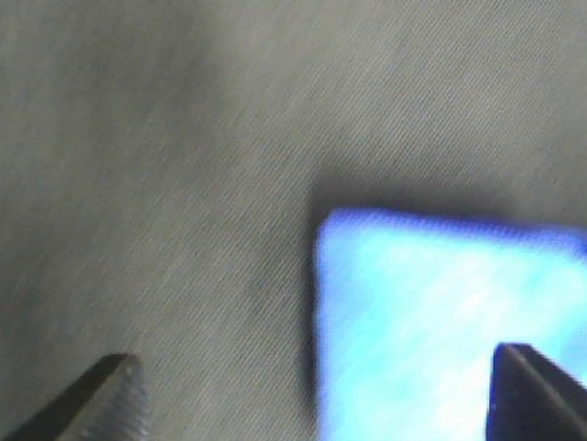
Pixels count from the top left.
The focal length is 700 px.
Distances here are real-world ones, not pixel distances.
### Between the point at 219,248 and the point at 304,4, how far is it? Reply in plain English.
The Euclidean distance from the point at 304,4 to the point at 219,248 measures 0.101 m.

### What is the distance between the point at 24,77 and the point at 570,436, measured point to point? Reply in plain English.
The distance from the point at 24,77 to the point at 570,436 is 0.214 m.

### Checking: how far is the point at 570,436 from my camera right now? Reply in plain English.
The estimated depth of the point at 570,436 from the camera is 0.088 m.

